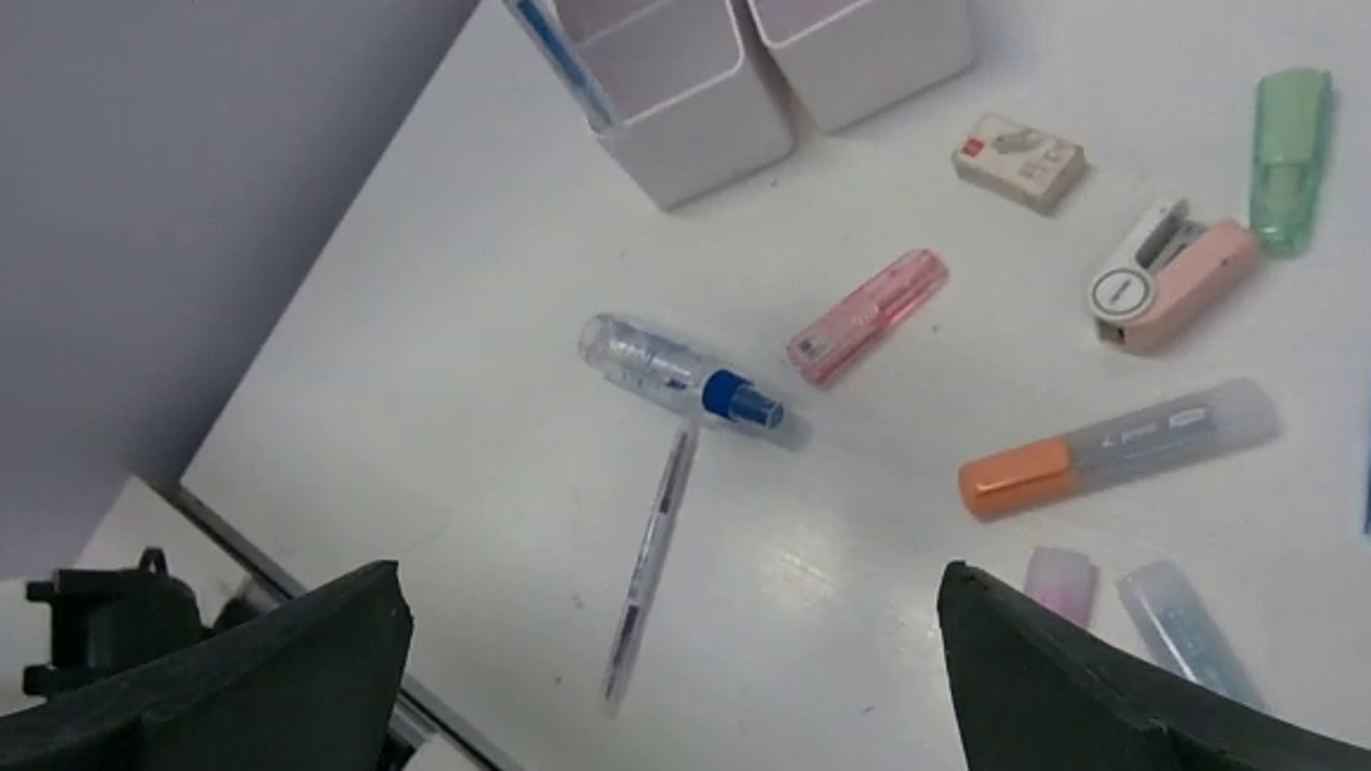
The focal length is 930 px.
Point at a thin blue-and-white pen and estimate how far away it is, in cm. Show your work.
Pixel: (667, 501)
Edge pixels: (607, 712), (690, 420)
Size in the image = sqrt((690 - 607)**2 + (712 - 420)**2) = 304 px
Real size ~ 15.2 cm
Distance = focal length * real size / size in the image = 930 * 15.2 / 304 = 46.5 cm
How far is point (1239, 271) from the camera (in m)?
0.37
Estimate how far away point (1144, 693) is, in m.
0.09
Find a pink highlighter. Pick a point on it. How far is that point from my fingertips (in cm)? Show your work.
Where the fingertips would meet: at (669, 590), depth ~ 14.9 cm
Pink highlighter: at (878, 309), depth ~ 44.5 cm
Ahead = object depth - fingertip depth = 44.5 - 14.9 = 29.6 cm
Right of the fingertips ~ 8.8 cm
Down from the fingertips ~ -9.6 cm
Straight-line distance = sqrt(ahead**2 + right**2 + down**2) = sqrt(29.6**2 + 8.8**2 + (-9.6)**2) = 32.3 cm
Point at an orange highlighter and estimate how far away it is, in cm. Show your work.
Pixel: (1210, 423)
Edge pixels: (964, 498), (1273, 403)
Size in the image = sqrt((1273 - 964)**2 + (498 - 403)**2) = 323 px
Real size ~ 12.0 cm
Distance = focal length * real size / size in the image = 930 * 12.0 / 323 = 34.6 cm
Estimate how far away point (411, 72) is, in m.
0.77
